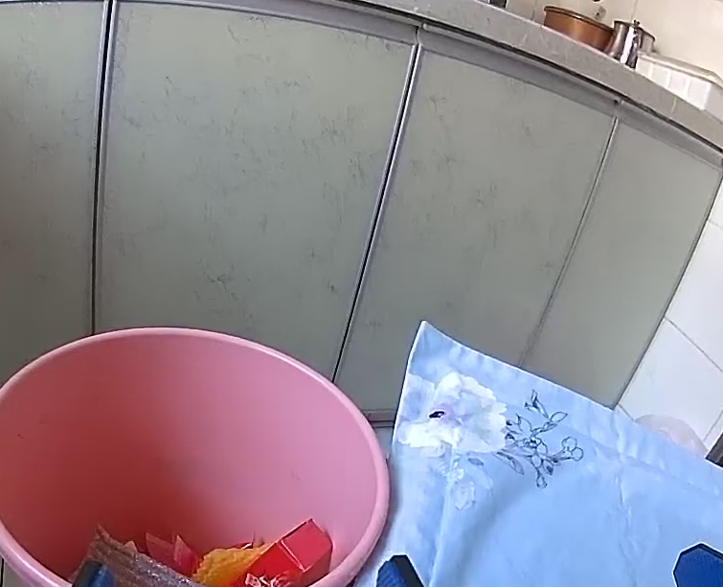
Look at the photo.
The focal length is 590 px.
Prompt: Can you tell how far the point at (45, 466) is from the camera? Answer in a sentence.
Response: It's 31 cm away.

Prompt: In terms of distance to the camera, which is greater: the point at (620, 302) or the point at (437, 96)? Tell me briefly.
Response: Farther: the point at (620, 302)

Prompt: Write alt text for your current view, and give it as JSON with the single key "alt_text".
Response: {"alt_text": "A pink bin holding colourful items beside a light blue floral cloth, with greyish-green kitchen cabinets behind"}

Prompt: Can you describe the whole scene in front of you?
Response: I'm looking at a kitchen area with a row of greyish-green cabinets under a countertop that holds a few metal pots. In front of the cabinets is a round pink bin with red, yellow and other colourful items at the bottom. Beside it on the right is a surface covered with light blue cloth that has a floral design.

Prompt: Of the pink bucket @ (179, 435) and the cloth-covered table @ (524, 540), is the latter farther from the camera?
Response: no

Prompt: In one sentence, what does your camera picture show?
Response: It shows a pink bin with some colourful items inside, next to a light blue floral cloth, in front of greyish-green kitchen cabinets.

